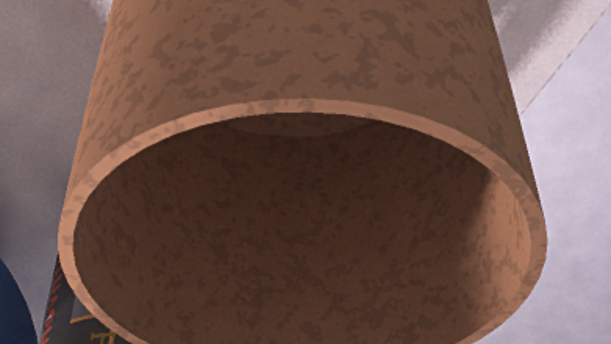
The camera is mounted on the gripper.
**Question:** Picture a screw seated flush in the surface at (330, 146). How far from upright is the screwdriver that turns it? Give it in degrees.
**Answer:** 88°

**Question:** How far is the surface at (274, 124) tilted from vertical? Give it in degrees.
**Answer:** 90°

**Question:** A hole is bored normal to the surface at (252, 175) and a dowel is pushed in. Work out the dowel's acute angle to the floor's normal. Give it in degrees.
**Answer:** 88°

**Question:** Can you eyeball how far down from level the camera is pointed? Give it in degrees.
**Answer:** 41°

